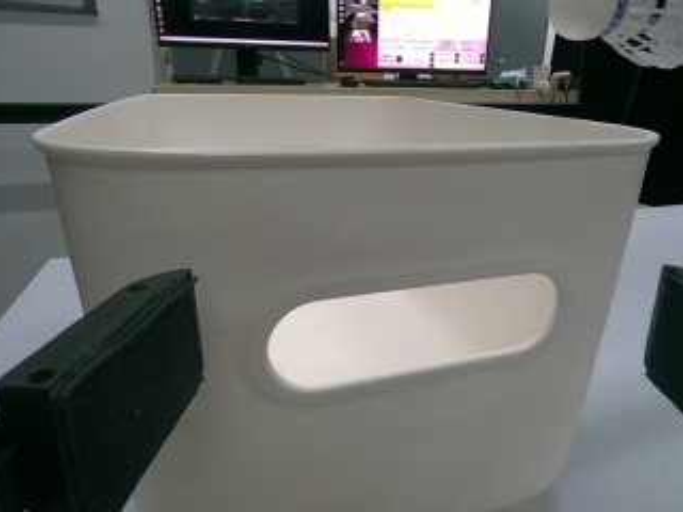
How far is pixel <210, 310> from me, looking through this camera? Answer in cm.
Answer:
It's 10.8 centimeters away.
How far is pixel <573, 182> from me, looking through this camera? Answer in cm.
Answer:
It's 11.9 centimeters away.
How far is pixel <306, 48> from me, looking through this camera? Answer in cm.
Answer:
It's 165.8 centimeters away.
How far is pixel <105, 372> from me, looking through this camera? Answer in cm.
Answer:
It's 6.5 centimeters away.
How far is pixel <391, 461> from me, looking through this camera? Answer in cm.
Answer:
It's 14.2 centimeters away.
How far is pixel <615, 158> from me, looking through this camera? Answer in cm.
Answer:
It's 12.2 centimeters away.
